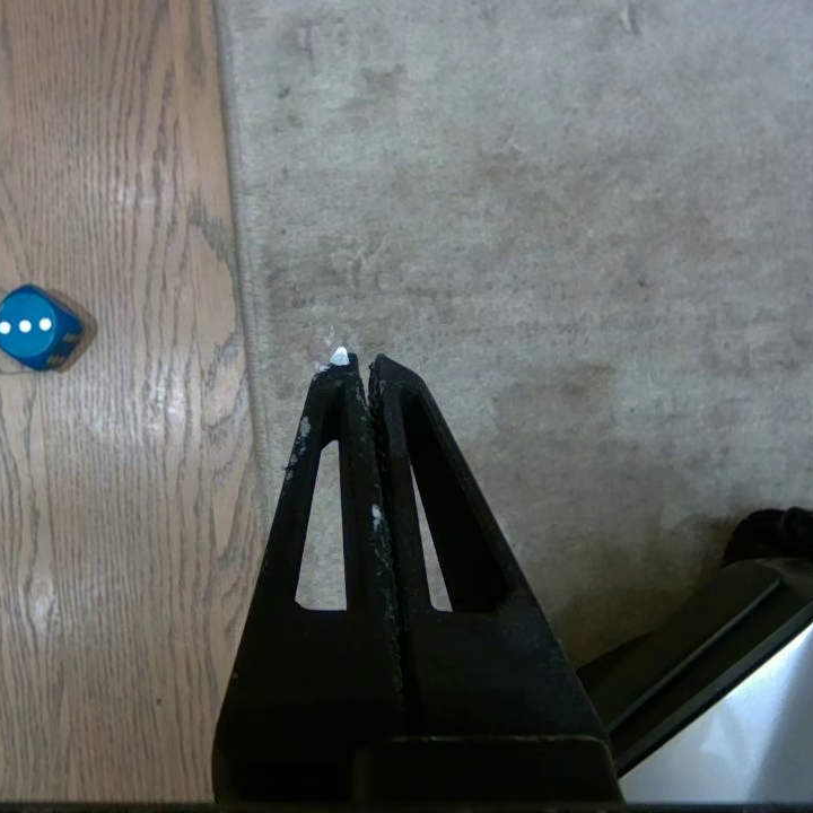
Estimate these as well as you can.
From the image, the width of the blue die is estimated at fifty-eight millimetres.
